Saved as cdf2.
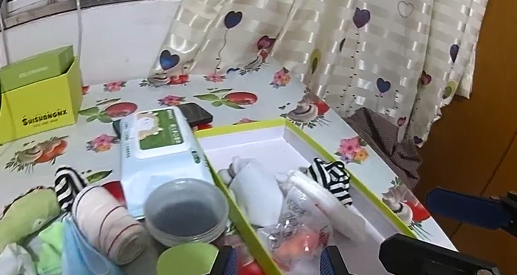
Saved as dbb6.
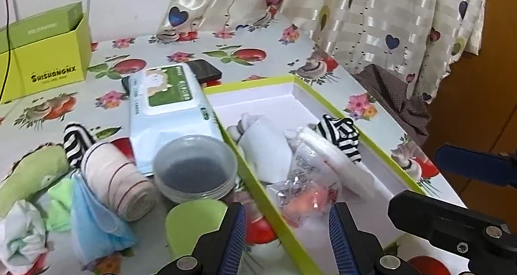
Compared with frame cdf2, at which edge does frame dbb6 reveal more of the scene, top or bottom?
bottom
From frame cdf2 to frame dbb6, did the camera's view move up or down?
down
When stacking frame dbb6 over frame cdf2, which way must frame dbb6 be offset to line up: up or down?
down
